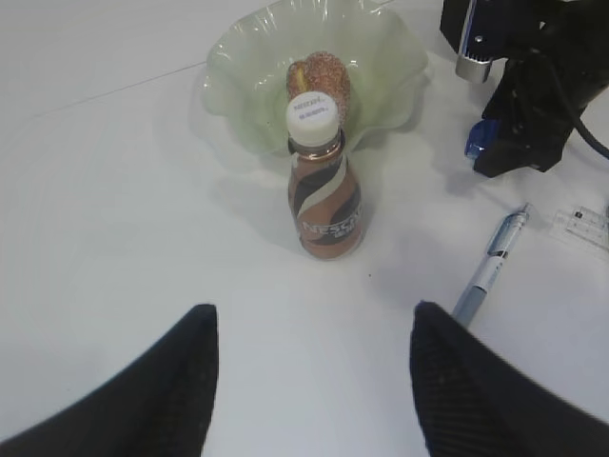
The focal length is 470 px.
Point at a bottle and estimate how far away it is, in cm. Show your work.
Location: (324, 195)
Edge pixels: (291, 176), (354, 174)
Span in the image = √((354 − 291)² + (176 − 174)²) = 63 px
True span ≈ 4.6 cm
Depth = focal length × true span ÷ span in the image = 470 × 4.6 ÷ 63 = 34.3 cm
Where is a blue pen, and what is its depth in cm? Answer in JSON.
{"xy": [506, 237], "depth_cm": 39.0}
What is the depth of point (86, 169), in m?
0.491
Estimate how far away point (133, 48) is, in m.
0.581
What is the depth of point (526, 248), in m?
0.391
